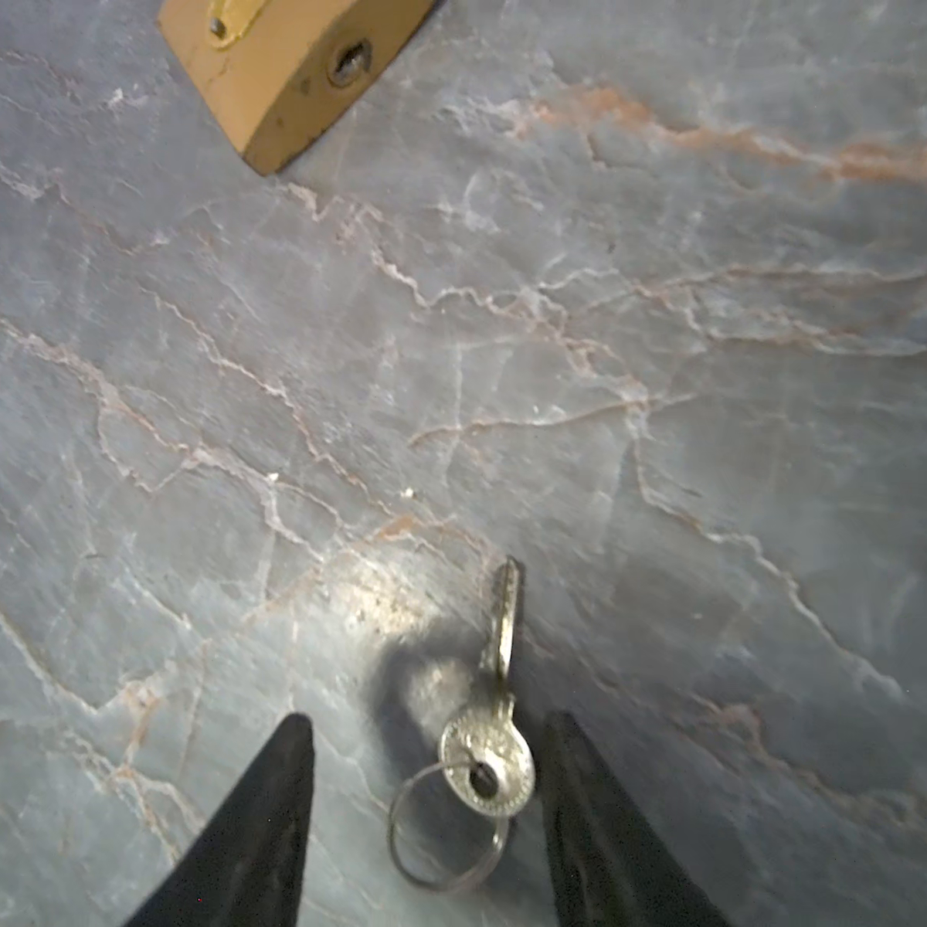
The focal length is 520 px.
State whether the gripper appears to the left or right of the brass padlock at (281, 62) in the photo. right
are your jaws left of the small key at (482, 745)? yes
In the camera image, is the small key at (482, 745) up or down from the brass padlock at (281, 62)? down
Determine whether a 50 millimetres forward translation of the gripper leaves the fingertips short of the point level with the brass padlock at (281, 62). yes
